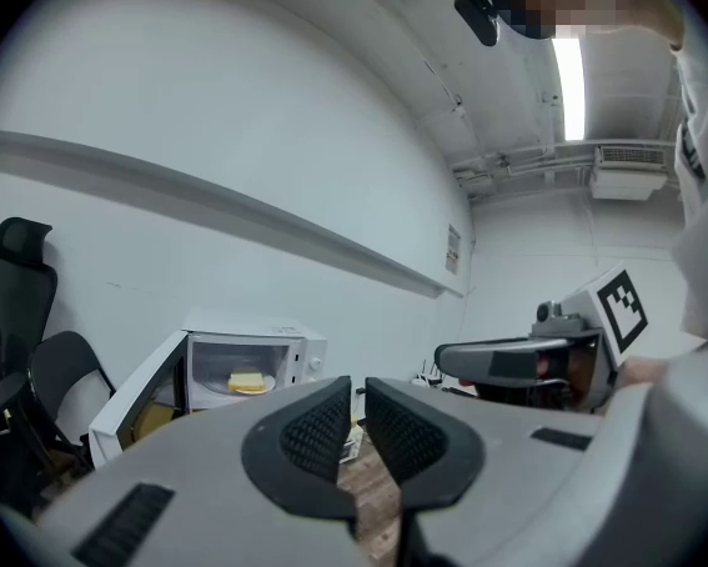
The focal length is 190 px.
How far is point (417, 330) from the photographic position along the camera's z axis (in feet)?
6.571

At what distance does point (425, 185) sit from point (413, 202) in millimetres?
357

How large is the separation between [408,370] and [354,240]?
1579mm

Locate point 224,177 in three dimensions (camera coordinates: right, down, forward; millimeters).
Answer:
(-560, -453, 664)

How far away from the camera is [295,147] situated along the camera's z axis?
86.6 cm

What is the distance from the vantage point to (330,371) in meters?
1.269

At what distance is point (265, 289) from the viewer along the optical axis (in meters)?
0.970

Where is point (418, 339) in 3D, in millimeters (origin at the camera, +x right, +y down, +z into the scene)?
(737, 636, 2030)

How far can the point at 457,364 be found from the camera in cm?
13.3

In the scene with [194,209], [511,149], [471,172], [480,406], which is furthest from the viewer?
[471,172]

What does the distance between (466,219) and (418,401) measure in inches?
126.23

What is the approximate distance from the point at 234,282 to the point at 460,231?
267.6 centimetres

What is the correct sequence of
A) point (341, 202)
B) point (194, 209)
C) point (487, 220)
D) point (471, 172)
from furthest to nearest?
point (487, 220) → point (471, 172) → point (341, 202) → point (194, 209)

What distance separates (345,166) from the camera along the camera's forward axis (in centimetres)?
109.3

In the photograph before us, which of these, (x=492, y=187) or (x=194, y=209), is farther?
(x=492, y=187)

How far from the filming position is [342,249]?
1308 millimetres

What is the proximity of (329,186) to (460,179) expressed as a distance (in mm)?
2403

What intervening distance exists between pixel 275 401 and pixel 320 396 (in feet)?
0.078

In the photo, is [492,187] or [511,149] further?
[492,187]

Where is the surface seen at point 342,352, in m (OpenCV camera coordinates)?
(-0.085, 0.510, 1.337)

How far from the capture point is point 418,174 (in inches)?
66.12

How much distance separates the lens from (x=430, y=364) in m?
2.142
